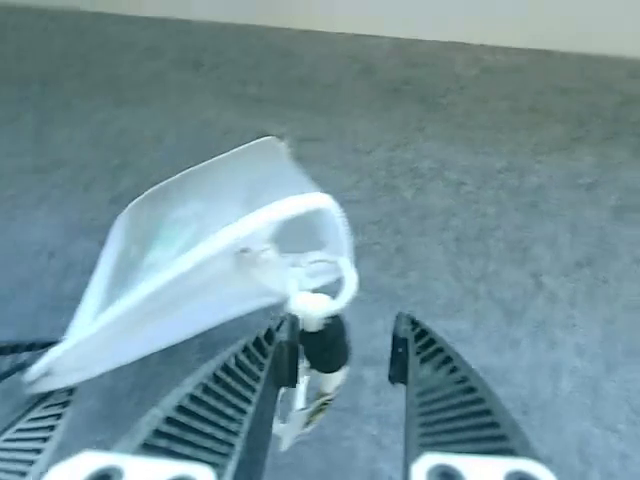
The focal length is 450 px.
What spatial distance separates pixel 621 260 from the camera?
11.49 inches

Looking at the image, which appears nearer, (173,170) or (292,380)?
(292,380)

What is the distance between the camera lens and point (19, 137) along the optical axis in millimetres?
371

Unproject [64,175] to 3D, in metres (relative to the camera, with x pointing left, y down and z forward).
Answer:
(0.205, -0.050, 0.349)

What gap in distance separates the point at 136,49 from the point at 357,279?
307mm

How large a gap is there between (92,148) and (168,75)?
9.3 cm

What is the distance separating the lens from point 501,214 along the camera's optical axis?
1.024 ft

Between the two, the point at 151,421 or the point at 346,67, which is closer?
the point at 151,421

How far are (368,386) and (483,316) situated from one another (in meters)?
0.08

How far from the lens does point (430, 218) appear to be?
0.31m

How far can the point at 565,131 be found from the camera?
1.132ft

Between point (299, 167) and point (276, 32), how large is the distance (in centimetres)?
16.0

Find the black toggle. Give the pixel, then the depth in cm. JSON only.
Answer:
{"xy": [322, 346], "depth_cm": 13.4}

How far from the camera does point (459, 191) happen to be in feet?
1.06

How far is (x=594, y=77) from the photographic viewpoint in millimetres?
371

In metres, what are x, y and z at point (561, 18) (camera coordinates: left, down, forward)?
(-0.186, -0.179, 0.365)

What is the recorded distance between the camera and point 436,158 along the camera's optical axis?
338mm

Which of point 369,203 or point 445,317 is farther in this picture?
point 369,203
